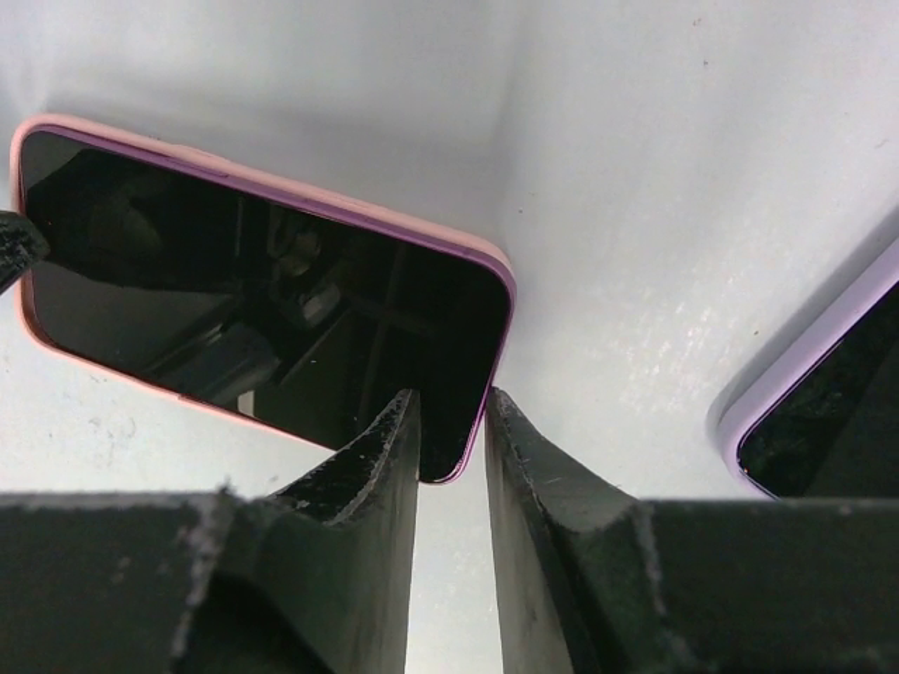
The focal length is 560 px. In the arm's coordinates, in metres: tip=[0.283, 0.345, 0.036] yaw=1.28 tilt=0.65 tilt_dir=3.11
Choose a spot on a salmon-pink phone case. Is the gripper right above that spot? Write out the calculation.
Salmon-pink phone case: pixel (281, 187)
Spot straight below the gripper: (455, 382)
Error right in the picture ≈ -0.051 m
Error up in the picture ≈ 0.053 m
Picture right, in the arm's axes = (cos(yaw), sin(yaw)) = (cos(1.28), sin(1.28)) = (0.287, 0.958)
Picture up, in the arm's axes = (-sin(yaw), cos(yaw)) = (-0.958, 0.287)
Move = error right × picture right + error up × picture up = -0.051 × (0.287, 0.958) + 0.053 × (-0.958, 0.287) = (-0.065, -0.034) m
Goal = tip + move = (0.283, 0.345) + (-0.065, -0.034) = (0.218, 0.311) m
Length of the move = √((-0.065)² + (-0.034)²) = 0.073 m
Lined up (within 0.02 m)? 0.073 ≥ 0.02, so no
